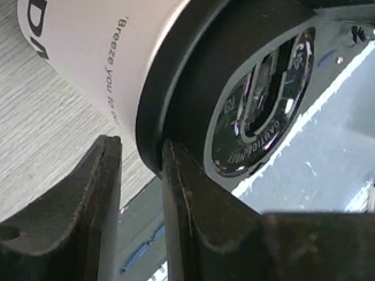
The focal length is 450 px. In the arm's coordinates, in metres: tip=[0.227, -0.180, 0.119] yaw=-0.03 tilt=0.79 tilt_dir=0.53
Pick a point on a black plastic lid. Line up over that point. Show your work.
Black plastic lid: pixel (240, 99)
Going straight down, the gripper lands at: (132, 140)
Gap right in the image ≈ 0.031 m
Gap up in the image ≈ 0.012 m
Image right, in the arm's axes = (cos(yaw), sin(yaw)) = (cos(-0.03), sin(-0.03)) = (1.000, -0.030)
Image up, in the arm's axes = (-sin(yaw), cos(yaw)) = (0.030, 1.000)
Move = gap right * image right + gap up * image up = 0.031 * (1.000, -0.030) + 0.012 * (0.030, 1.000) = (0.031, 0.011) m
Goal = tip + move = (0.227, -0.180) + (0.031, 0.011) = (0.258, -0.169) m
Length of the move = sqrt(0.031^2 + 0.011^2) = 0.033 m
Lined up before the move (within 0.02 m)? 0.033 >= 0.02, so no
